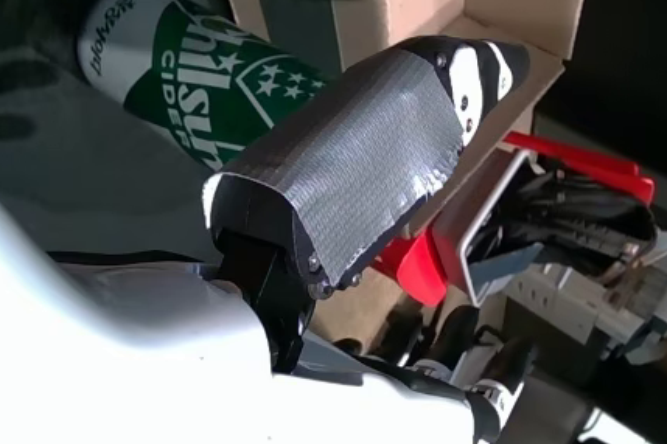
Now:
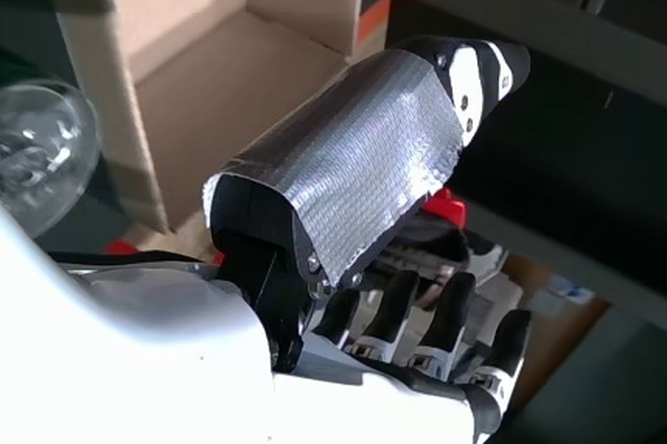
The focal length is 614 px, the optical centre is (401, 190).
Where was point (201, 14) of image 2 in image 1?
[426, 25]
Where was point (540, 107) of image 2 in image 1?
out of view
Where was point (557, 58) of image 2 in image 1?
out of view
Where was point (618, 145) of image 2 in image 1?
out of view
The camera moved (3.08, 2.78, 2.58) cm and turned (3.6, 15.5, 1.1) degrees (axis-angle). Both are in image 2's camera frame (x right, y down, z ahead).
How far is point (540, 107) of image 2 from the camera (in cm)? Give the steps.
Match in image 1: out of view, so can't triangulate
Estimated depth ≈ 273.6 cm
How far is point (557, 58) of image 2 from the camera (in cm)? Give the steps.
Match in image 1: out of view, so can't triangulate
Estimated depth ≈ 237.1 cm
